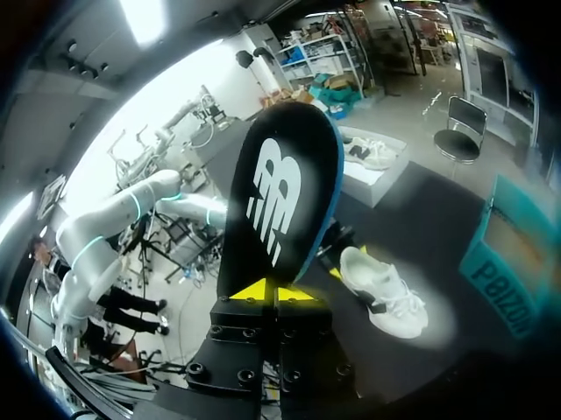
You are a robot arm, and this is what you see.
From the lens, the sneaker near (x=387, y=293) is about 0.300 meters away.
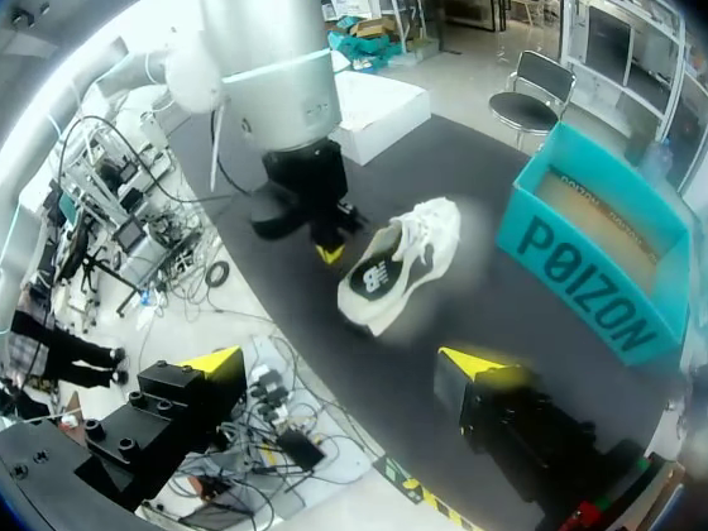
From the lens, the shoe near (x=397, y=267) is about 0.394 meters away.
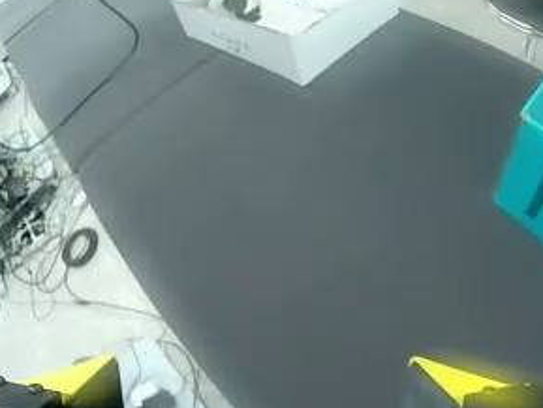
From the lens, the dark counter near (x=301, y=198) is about 0.533 meters away.
